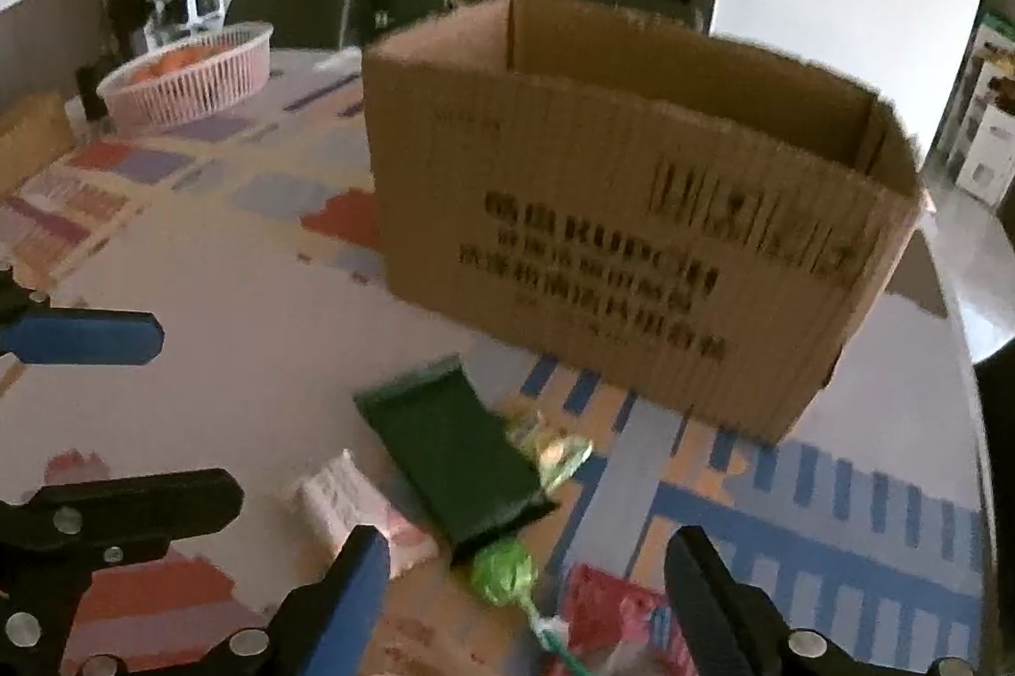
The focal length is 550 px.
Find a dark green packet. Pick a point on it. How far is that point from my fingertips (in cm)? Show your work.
Where the fingertips would meet: pixel (531, 538), depth ≈ 12.9 cm
Dark green packet: pixel (476, 486), depth ≈ 22.3 cm
Forward = object depth - fingertip depth = 22.3 - 12.9 = 9.4 cm
Right of the fingertips ≈ -2.2 cm
Down from the fingertips ≈ 0.5 cm
Distance = √(forward² + right² + down²) = √(9.4² + (-2.2)² + 0.5²) = 9.7 cm
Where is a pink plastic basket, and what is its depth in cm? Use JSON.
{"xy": [199, 89], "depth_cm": 49.8}
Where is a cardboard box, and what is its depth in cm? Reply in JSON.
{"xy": [669, 209], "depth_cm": 18.9}
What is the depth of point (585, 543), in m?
0.22
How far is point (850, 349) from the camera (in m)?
0.31
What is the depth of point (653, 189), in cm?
18.6
